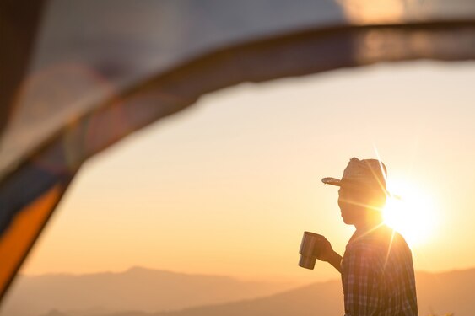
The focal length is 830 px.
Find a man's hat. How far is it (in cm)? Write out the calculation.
Pixel: (361, 174)
Edges: (321, 179), (386, 172)
Size in pixels = √((386 - 321)² + (179 - 172)²) = 65 px
Real size ≈ 26.8 cm
Distance = focal length · real size / size in pixels = 830 · 26.8 / 65 = 342.2 cm
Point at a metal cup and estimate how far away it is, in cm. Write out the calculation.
Pixel: (309, 249)
Edges: (305, 268), (312, 232)
Size in pixels = √((312 - 305)² + (268 - 232)²) = 37 px
Real size ≈ 16.2 cm
Distance = focal length · real size / size in pixels = 830 · 16.2 / 37 = 363.4 cm
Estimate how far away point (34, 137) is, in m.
2.312
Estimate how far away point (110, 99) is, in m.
2.332
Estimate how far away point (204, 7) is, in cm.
232.7
